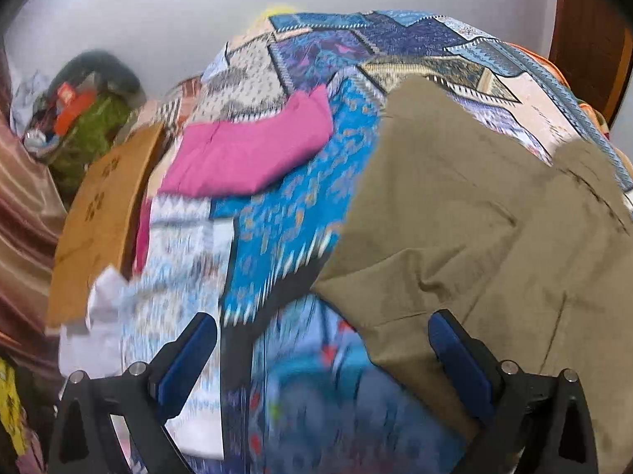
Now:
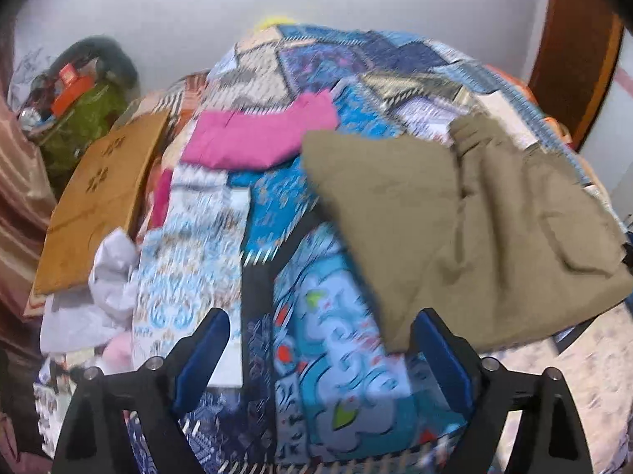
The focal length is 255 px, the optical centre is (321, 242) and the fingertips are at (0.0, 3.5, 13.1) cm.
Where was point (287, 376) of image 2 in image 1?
[259, 468]
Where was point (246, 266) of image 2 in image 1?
[226, 325]
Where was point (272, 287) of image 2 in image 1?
[251, 355]
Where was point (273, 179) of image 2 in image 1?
[260, 205]
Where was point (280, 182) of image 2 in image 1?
[267, 210]
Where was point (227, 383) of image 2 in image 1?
[210, 453]
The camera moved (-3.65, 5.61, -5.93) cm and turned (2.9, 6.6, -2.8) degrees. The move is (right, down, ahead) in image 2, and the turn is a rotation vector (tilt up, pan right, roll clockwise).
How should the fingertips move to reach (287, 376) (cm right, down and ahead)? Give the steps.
Same point in image 1: (259, 468)
Lens distortion: too large to triangulate
Depth ~ 15.8 cm
Right of the camera ~ -2.4 cm
Down from the camera ~ 9.4 cm
From the fingertips = (right, down, depth) - fingertips = (-2.4, 9.4, 15.8) - (0.0, 3.5, 13.1) = (-2.4, 5.9, 2.7) cm
If I closed now, would that point be between the fingertips? no
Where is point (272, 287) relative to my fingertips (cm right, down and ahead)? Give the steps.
Same point in image 1: (251, 355)
Lens distortion: too large to triangulate
Depth ~ 23.3 cm
Right of the camera ~ -4.6 cm
Down from the camera ~ 4.3 cm
From the fingertips = (right, down, depth) - fingertips = (-4.6, 4.3, 23.3) - (0.0, 3.5, 13.1) = (-4.6, 0.8, 10.2) cm
If I closed now, would that point be between the fingertips? no
